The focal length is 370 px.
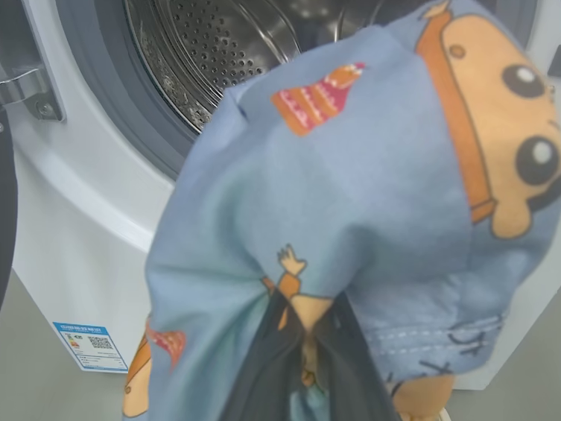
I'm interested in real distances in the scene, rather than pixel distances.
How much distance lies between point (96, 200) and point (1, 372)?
1.181 feet

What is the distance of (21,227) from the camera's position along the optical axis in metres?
0.352

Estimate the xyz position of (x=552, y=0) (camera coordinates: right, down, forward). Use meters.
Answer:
(0.178, -0.139, 0.218)

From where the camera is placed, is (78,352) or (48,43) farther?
(78,352)

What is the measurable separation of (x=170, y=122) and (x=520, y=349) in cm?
59.0

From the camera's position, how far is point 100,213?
0.342 m

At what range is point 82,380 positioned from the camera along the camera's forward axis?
19.96 inches

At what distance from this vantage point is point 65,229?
1.149 ft

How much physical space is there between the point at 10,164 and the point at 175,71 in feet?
0.536

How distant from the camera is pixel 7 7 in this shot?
245mm

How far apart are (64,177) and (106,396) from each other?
0.322m

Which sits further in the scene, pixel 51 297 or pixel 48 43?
pixel 51 297

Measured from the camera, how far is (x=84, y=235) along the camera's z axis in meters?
0.353

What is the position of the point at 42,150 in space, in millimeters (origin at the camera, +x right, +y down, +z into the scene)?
(-192, -48, 312)

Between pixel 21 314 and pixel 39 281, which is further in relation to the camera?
pixel 21 314

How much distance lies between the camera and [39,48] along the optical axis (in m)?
0.265

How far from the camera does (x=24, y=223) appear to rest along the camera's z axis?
1.144 feet

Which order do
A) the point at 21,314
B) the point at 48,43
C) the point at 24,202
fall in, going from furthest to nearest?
1. the point at 21,314
2. the point at 24,202
3. the point at 48,43

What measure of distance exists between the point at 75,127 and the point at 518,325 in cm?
47.8

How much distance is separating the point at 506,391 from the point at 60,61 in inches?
24.95

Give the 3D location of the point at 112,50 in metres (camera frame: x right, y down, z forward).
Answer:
(-0.121, -0.116, 0.276)

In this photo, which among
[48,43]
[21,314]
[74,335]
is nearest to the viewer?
[48,43]

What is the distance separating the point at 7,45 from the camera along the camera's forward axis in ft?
0.840
